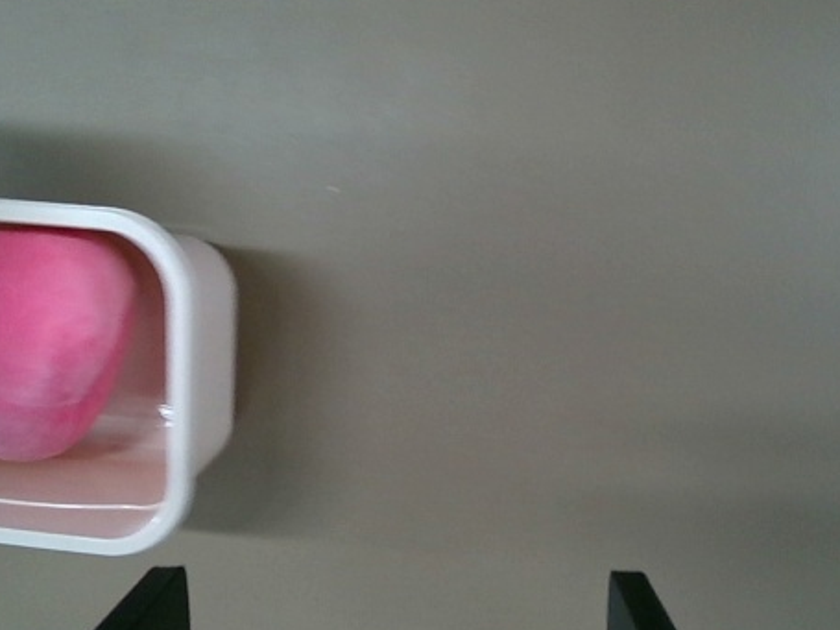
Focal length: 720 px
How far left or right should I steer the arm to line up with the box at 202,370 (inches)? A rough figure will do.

6 inches to the left

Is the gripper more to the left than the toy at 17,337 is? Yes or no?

no

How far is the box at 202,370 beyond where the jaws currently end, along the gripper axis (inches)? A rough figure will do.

13 inches

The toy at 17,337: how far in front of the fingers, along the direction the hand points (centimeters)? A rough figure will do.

32 centimeters

